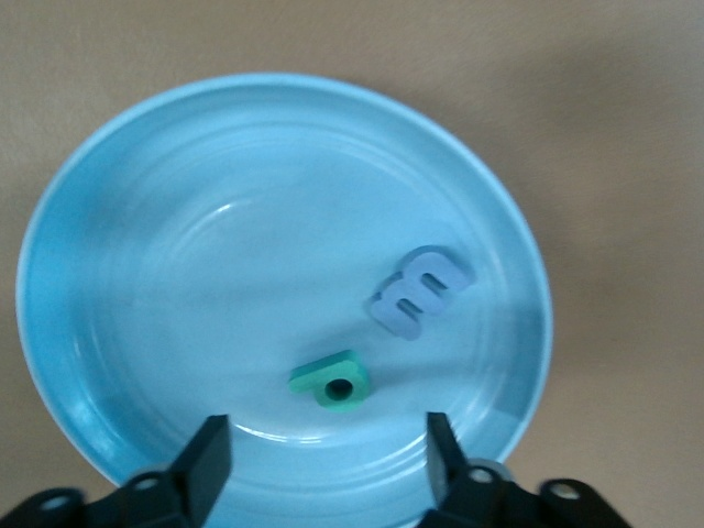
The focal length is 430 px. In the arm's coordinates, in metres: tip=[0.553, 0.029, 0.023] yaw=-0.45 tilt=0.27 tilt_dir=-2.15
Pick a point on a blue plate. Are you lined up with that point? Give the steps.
Blue plate: at (132, 198)
Going straight down, the gripper lands at: (333, 396)
Gap right in the image ≈ -0.071 m
Gap up in the image ≈ 0.087 m
Image right, in the arm's axes = (cos(yaw), sin(yaw)) = (cos(-0.45), sin(-0.45)) = (0.900, -0.435)
Image up, in the arm's axes = (-sin(yaw), cos(yaw)) = (0.435, 0.900)
Move = gap right × image right + gap up × image up = -0.071 × (0.900, -0.435) + 0.087 × (0.435, 0.900) = (-0.026, 0.109) m
New position = tip + move = (0.553, 0.029) + (-0.026, 0.109) = (0.527, 0.138) m
Distance to move = √((-0.026)² + 0.109²) = 0.112 m
Lined up (within 0.02 m)? 0.112 ≥ 0.02, so no
